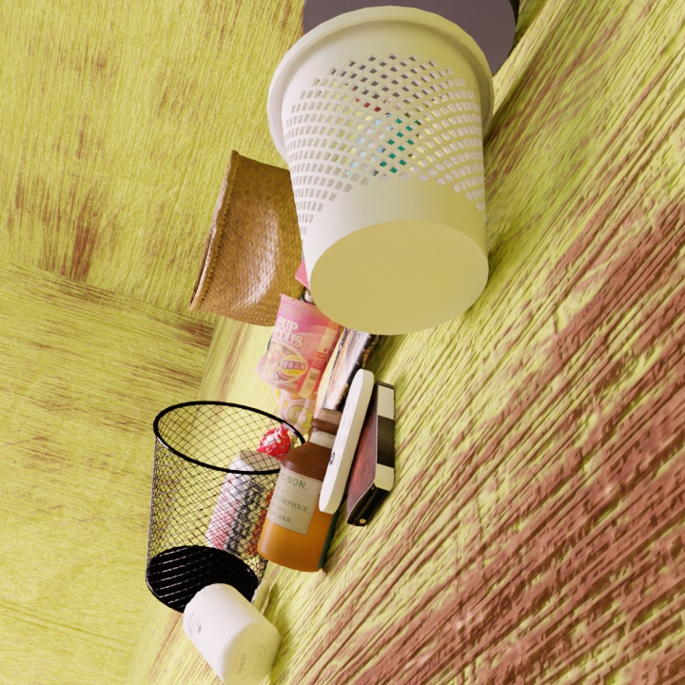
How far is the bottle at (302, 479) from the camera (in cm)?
86.5
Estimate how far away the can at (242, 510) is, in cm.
118.9
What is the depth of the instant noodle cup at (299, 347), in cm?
105.6
